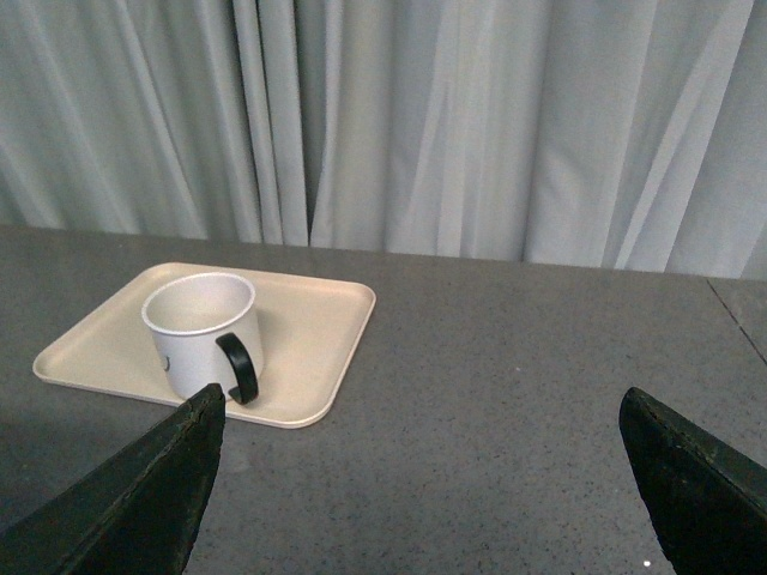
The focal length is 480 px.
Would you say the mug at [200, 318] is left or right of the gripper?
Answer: left
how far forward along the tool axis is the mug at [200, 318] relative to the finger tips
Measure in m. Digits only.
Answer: 0.319
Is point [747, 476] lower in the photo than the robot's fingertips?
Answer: yes
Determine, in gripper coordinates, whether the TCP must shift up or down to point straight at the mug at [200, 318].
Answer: down
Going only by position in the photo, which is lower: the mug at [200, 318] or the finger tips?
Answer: the finger tips
